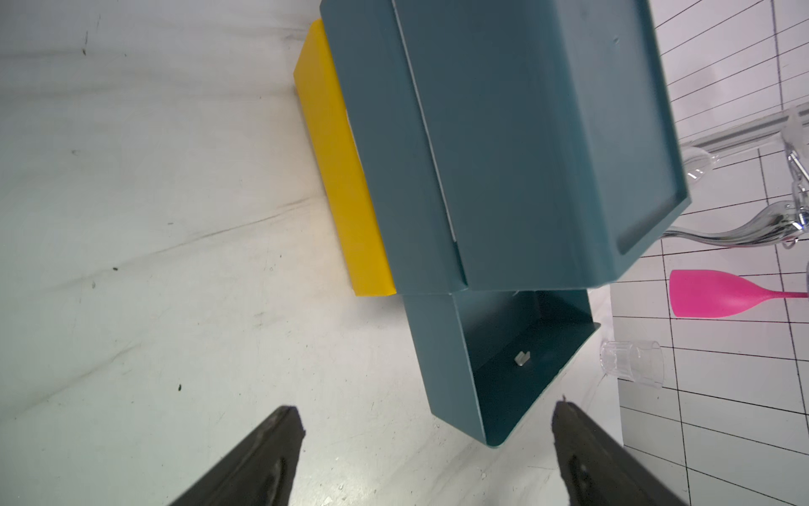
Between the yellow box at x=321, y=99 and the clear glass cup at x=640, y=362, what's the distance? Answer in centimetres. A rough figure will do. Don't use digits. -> sixty-eight centimetres
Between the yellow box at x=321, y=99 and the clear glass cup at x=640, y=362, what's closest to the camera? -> the yellow box
